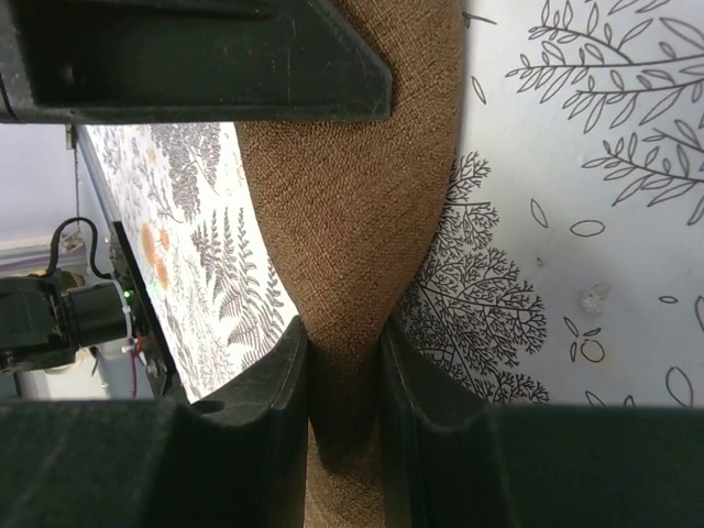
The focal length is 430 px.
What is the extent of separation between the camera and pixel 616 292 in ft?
0.318

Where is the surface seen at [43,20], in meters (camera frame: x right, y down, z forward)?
(-0.061, -0.049, 0.084)

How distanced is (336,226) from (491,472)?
8.5 cm

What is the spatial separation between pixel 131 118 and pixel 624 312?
117 millimetres

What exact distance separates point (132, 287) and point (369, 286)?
0.405 m

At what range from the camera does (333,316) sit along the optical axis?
12.1 cm

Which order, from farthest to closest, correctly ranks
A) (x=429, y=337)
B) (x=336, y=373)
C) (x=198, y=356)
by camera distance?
(x=198, y=356), (x=429, y=337), (x=336, y=373)

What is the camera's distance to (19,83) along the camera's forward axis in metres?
0.083

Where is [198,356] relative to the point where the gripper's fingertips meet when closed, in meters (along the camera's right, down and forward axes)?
(-0.120, 0.050, 0.191)

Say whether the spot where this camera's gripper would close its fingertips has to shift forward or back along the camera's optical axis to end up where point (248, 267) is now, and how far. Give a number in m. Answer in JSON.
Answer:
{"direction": "forward", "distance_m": 0.092}

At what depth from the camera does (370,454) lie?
0.133m

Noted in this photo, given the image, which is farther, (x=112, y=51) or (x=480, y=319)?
(x=480, y=319)

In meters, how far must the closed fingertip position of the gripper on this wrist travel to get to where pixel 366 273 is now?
0.035

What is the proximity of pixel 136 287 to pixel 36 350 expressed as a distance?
102mm

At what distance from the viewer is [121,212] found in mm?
460

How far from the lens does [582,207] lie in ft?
0.326

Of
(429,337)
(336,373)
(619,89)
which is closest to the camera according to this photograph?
(619,89)

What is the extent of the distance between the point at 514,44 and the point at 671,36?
0.033 meters

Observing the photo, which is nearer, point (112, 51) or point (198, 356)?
point (112, 51)

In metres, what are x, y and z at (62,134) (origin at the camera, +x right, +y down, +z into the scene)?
(-0.410, -0.190, 0.604)

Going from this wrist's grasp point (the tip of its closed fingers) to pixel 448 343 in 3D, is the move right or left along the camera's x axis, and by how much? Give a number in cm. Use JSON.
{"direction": "right", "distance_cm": 3.2}

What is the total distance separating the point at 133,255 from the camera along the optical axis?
0.468 meters

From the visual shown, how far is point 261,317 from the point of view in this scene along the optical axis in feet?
0.787

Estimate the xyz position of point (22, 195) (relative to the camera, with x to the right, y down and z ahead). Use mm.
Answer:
(-497, -111, 644)

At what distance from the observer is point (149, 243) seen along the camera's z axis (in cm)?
39.5

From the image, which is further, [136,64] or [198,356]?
[198,356]

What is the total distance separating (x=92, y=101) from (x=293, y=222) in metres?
0.054
